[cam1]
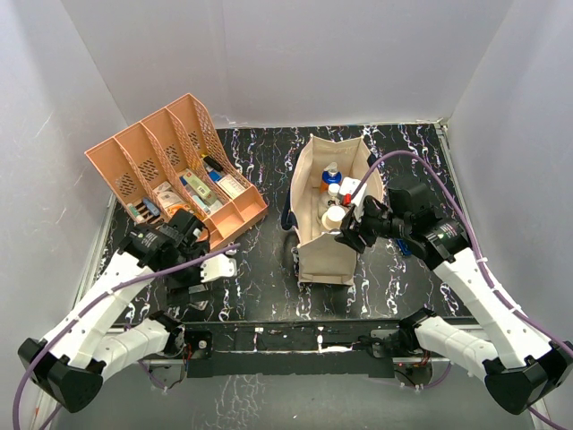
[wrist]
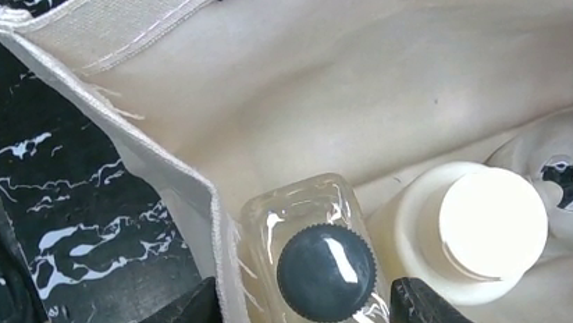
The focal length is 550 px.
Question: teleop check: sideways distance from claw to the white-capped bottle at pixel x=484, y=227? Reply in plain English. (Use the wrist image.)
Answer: For the fingers to line up with the white-capped bottle at pixel x=484, y=227, the hand should shift 0.069 m to the right.

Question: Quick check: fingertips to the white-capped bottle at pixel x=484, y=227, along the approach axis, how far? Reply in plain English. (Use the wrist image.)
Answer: The along-axis distance from the fingertips to the white-capped bottle at pixel x=484, y=227 works out to 0.060 m.

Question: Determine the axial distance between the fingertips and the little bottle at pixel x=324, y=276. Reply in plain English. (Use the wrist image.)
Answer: For the fingertips to be even with the little bottle at pixel x=324, y=276, the arm must advance 0.025 m.

